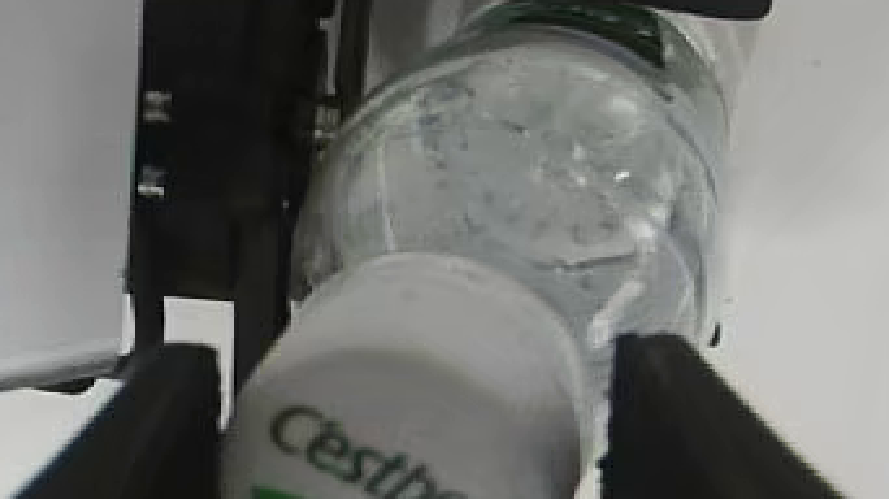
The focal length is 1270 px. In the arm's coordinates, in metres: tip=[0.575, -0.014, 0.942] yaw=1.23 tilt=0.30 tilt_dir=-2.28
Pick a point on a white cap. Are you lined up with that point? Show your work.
White cap: at (406, 448)
Going straight down, the gripper lands at: (420, 433)
Gap right in the picture: about 0.003 m
Gap up in the picture: about 0.007 m
Picture right, in the arm's axes = (cos(yaw), sin(yaw)) = (cos(1.23), sin(1.23)) = (0.334, 0.942)
Picture up, in the arm's axes = (-sin(yaw), cos(yaw)) = (-0.942, 0.334)
Move = gap right * picture right + gap up * picture up = 0.003 * (0.334, 0.942) + 0.007 * (-0.942, 0.334) = (-0.006, 0.005) m
Target = tip + move = (0.575, -0.014) + (-0.006, 0.005) = (0.569, -0.009) m
Distance to move = sqrt((-0.006)^2 + 0.005^2) = 0.008 m
Lined up (within 0.02 m)? 0.008 < 0.02, so yes
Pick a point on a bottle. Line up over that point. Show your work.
Bottle: at (510, 214)
Going straight down, the gripper lands at: (420, 433)
Gap right in the picture: about 0.002 m
Gap up in the picture: about 0.010 m
Picture right, in the arm's axes = (cos(yaw), sin(yaw)) = (cos(1.23), sin(1.23)) = (0.334, 0.942)
Picture up, in the arm's axes = (-sin(yaw), cos(yaw)) = (-0.942, 0.334)
Move = gap right * picture right + gap up * picture up = 0.002 * (0.334, 0.942) + 0.010 * (-0.942, 0.334) = (-0.009, 0.005) m
Target = tip + move = (0.575, -0.014) + (-0.009, 0.005) = (0.566, -0.009) m
Distance to move = sqrt((-0.009)^2 + 0.005^2) = 0.010 m
Already lined up (within 0.02 m)? 0.010 < 0.02, so yes
